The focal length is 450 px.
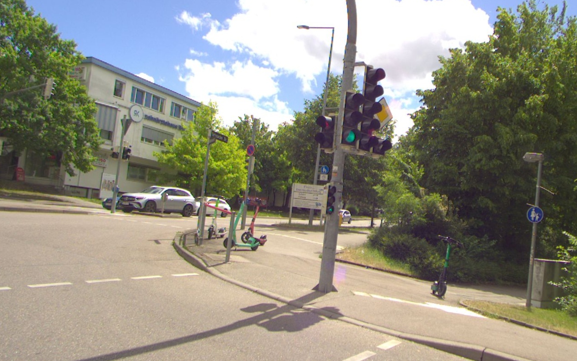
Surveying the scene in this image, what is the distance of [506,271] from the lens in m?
19.2

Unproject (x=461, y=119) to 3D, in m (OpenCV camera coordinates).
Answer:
(8.45, -2.85, 21.32)

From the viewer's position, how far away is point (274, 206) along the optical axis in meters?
63.5

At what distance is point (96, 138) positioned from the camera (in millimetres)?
33268

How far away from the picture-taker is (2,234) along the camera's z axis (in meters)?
10.8

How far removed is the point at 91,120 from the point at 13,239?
78.4 ft

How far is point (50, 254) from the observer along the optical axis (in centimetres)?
857

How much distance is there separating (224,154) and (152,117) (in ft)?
23.2

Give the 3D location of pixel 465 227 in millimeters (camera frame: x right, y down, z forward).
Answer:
(7266, 1839, 17783)

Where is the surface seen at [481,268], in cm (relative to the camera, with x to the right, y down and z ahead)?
(810, 352, 1799)

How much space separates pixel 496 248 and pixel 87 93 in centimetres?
3248

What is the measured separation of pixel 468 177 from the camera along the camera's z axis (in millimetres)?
20304

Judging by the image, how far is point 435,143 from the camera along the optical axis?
69.7 feet

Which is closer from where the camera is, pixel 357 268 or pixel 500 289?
pixel 357 268

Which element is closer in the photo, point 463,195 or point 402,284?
point 402,284

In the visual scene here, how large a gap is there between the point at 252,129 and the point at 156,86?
56.2ft

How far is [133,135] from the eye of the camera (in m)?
42.1

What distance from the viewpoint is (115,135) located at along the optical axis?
39.5m

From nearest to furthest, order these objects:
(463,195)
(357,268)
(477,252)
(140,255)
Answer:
(140,255), (357,268), (477,252), (463,195)

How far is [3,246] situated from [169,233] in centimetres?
552

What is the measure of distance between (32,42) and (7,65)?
235 cm

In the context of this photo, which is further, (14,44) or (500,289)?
(14,44)

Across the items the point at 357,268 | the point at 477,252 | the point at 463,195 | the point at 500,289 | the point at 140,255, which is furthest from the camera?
the point at 463,195
